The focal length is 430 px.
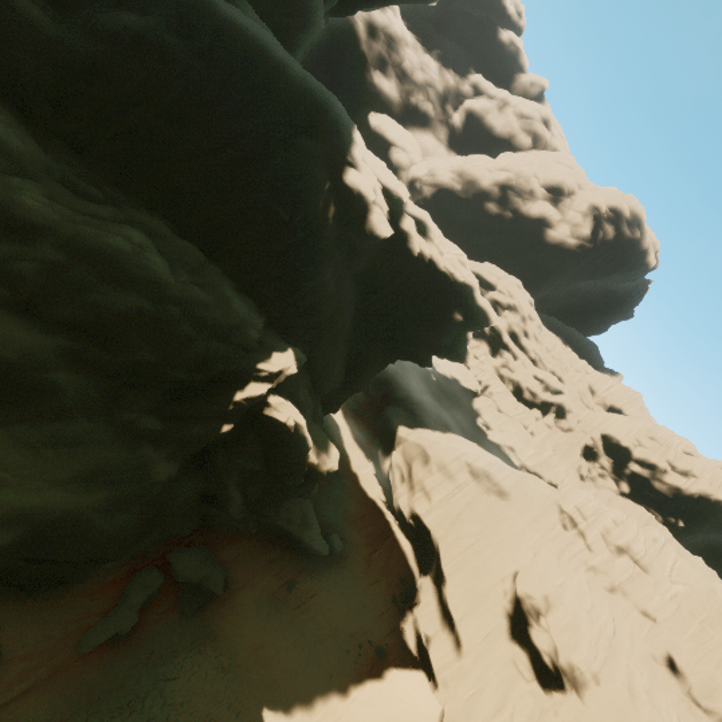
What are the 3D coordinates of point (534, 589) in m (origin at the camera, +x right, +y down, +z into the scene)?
(11.16, 14.70, 26.82)

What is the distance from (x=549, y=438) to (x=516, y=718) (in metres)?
28.6

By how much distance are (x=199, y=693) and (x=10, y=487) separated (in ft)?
46.9

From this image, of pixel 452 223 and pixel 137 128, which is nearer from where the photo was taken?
pixel 137 128

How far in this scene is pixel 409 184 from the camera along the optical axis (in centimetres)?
7362

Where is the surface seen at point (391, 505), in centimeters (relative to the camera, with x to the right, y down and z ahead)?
(283, 1338, 3912)

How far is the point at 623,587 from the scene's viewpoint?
100ft

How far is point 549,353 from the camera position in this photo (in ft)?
190

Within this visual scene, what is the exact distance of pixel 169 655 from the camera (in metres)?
18.9

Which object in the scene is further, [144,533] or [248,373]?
[248,373]

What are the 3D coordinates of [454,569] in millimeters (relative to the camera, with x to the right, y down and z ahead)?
(6754, 15079, 30301)

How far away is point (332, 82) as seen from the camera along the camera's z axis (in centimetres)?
7568

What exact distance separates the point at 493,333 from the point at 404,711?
134ft

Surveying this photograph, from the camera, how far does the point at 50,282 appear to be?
1329cm

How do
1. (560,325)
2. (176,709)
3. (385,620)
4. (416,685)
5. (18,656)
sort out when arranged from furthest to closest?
(560,325), (385,620), (416,685), (176,709), (18,656)

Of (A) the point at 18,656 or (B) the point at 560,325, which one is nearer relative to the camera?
(A) the point at 18,656

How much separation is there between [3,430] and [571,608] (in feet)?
98.9

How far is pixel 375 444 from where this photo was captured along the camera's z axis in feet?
143

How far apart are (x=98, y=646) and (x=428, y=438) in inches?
1204

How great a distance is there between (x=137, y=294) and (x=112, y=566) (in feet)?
36.4

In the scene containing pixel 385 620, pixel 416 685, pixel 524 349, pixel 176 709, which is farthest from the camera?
pixel 524 349

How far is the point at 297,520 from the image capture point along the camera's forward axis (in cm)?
2541

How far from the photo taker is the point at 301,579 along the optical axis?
26232 millimetres
